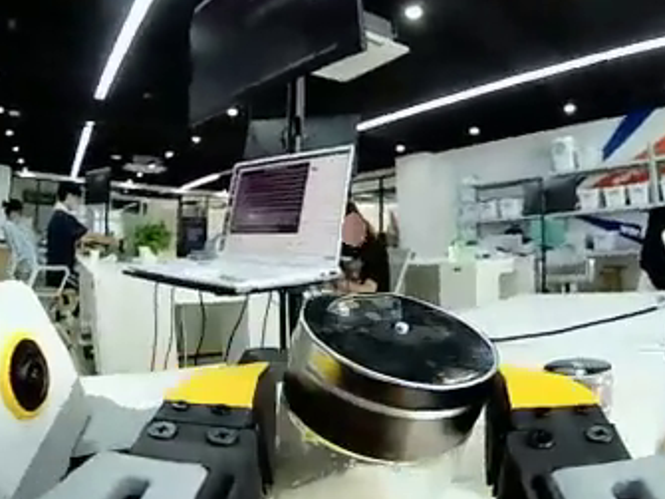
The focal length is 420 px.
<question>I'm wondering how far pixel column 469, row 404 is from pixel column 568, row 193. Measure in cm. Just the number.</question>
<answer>396</answer>
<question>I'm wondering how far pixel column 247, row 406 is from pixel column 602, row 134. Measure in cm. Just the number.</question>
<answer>590</answer>
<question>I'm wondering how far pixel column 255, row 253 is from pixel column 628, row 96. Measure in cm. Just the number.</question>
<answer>550</answer>
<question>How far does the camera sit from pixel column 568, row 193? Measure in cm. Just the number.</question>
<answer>340</answer>
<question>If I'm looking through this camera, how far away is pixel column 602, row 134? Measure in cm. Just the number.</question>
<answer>455</answer>
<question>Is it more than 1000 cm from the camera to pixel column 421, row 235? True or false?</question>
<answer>False</answer>
